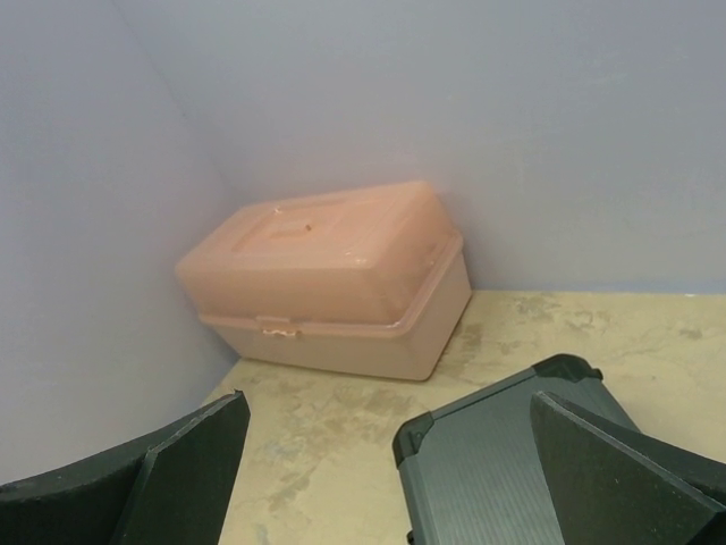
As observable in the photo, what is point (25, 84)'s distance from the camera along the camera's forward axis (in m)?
0.694

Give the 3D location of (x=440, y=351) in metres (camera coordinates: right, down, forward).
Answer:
(0.109, 0.110, 0.678)

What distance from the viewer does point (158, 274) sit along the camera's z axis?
0.824m

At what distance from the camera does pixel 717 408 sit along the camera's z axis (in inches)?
18.26

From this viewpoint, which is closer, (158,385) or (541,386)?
(541,386)

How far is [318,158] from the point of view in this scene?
777 mm

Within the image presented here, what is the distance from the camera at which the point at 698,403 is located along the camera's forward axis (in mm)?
475

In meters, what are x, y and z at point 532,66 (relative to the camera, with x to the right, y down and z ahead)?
(0.187, -0.226, 0.530)

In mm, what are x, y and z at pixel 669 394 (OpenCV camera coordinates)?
(326, 130, 496)

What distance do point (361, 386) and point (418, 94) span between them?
0.408 meters

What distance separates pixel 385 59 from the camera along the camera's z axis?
618mm

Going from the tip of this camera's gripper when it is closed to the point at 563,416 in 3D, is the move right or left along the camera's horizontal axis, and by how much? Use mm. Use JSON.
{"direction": "right", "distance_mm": 40}

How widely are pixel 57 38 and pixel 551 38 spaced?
0.672 metres

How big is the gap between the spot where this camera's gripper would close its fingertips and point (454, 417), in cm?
35.4

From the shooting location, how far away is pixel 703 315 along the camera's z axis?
21.85 inches

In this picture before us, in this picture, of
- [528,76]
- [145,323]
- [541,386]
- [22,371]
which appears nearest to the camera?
[541,386]

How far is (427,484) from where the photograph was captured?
1.407 ft

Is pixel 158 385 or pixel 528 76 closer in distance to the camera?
pixel 528 76

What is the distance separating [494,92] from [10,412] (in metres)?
0.736

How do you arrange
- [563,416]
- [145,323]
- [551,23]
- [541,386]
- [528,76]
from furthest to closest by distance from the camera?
[145,323] > [528,76] > [551,23] > [541,386] > [563,416]

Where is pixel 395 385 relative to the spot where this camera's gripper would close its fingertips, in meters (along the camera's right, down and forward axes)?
(0.038, 0.120, 0.540)

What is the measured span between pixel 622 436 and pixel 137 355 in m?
0.814

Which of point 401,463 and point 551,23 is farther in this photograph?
point 551,23

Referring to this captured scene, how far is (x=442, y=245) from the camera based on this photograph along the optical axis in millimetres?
670

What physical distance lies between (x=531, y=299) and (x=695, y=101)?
1.078 feet

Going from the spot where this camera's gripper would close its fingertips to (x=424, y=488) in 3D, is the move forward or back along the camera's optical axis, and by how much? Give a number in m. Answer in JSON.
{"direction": "forward", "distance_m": 0.281}

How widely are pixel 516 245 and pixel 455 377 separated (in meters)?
0.205
